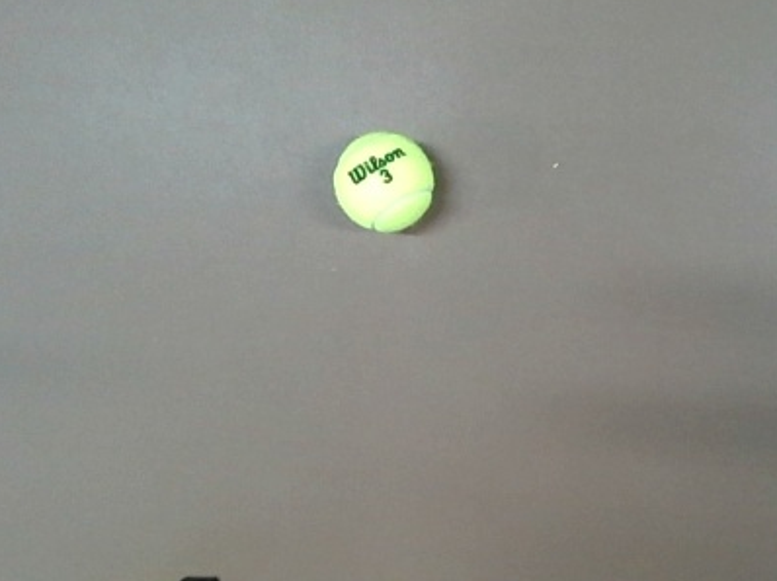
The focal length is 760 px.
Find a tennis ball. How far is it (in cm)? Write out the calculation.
Position in the image: (381, 178)
Edges: (348, 146), (419, 217)
Size in the image = √((419 - 348)² + (217 - 146)²) = 100 px
Physical size ≈ 6.6 cm
Depth = focal length · physical size / size in the image = 760 · 6.6 / 100 = 50.2 cm
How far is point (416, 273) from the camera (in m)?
0.577
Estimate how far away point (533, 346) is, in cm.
58.5
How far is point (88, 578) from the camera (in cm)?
63.5
